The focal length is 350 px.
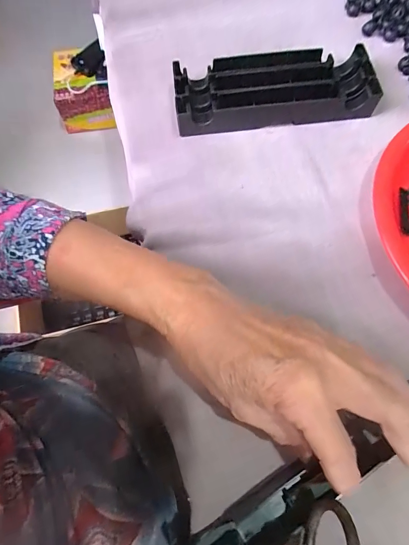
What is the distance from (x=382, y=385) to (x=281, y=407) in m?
0.06

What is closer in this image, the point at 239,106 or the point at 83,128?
the point at 239,106

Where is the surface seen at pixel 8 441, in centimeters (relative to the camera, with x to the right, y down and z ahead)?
(-11.6, 10.0, 20.7)

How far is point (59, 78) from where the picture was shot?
1044 mm

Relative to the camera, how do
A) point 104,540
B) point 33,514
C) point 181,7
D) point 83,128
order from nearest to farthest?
point 33,514, point 104,540, point 181,7, point 83,128

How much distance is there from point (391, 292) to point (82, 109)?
98.8 cm

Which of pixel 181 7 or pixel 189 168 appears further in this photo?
pixel 181 7

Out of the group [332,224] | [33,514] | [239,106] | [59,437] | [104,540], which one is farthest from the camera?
[239,106]

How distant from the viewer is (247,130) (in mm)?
360

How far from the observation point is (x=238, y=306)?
8.27 inches

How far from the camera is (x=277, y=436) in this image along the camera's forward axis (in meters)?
0.21

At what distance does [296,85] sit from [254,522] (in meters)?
0.37

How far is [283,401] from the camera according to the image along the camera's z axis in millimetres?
176

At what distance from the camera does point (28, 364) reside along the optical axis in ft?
1.00

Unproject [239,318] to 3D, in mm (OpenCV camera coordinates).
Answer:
(20, 27, 202)

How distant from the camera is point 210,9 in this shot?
0.45m

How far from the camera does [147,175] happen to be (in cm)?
33.7

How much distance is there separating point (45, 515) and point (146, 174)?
27.4 centimetres

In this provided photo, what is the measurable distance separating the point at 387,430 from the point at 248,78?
32.2 centimetres

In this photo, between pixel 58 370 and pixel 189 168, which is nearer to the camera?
pixel 58 370

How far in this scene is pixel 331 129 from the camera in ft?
1.17

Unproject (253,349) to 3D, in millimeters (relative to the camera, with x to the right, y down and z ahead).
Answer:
(27, 41, 188)

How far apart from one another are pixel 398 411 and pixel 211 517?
0.457 feet
